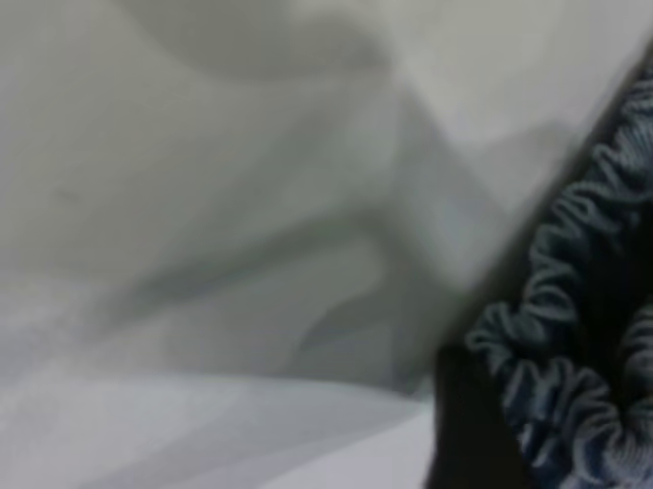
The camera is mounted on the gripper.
How distant is point (309,61) from point (134,209) (cm)? Digits only. -> 3.5
Distance of point (73,36) relative to point (4,69) (cm)? Digits only. -> 0.9
Now find how far point (134,222) is from point (130,212). Answer in cm. Digits only. -> 0.2
Point (134,209) is how far from the camera (cm)? Digits only. -> 9.5
Does point (141,214) fall at a range of less than 17 cm from the camera? Write 1 for yes and 0 for no. -> 1
